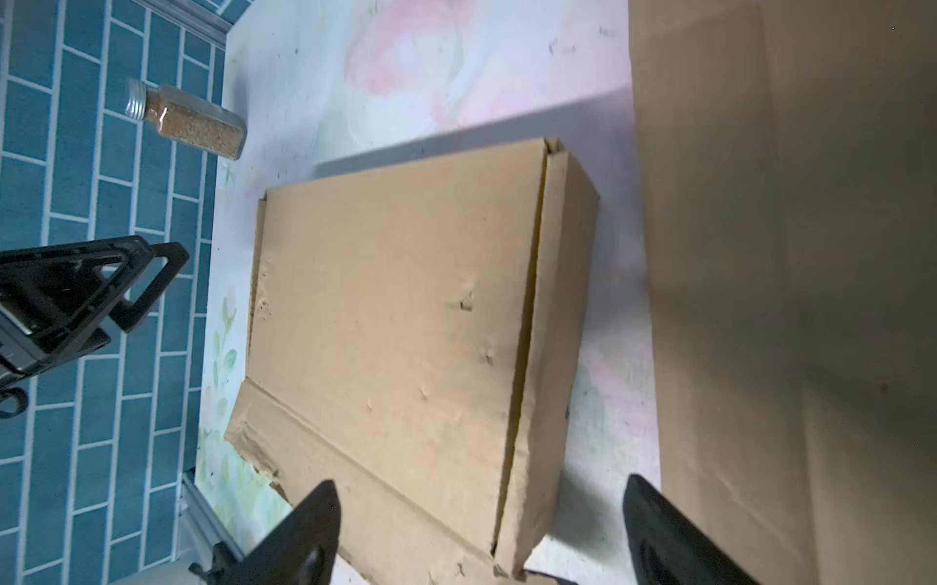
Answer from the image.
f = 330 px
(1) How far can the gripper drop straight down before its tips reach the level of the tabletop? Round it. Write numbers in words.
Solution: Nine centimetres.
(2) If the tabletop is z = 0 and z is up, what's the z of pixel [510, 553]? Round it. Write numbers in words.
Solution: Five centimetres.
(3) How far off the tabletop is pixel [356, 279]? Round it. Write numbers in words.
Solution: Five centimetres.
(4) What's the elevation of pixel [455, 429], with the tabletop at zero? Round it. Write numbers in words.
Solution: Five centimetres.
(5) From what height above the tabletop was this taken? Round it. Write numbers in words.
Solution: Seventeen centimetres.
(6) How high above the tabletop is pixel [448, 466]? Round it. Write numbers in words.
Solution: Five centimetres.
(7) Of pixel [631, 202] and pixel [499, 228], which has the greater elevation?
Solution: Pixel [499, 228].
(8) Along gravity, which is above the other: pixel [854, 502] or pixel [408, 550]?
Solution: Pixel [408, 550].
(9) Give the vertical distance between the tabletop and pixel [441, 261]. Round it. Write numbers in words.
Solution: Five centimetres.
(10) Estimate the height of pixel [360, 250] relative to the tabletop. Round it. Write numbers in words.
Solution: Five centimetres.
